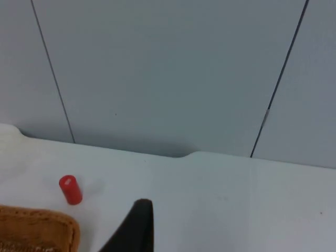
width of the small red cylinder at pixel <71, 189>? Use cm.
Around 3.1 cm.
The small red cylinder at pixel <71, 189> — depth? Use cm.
Around 57.2 cm.
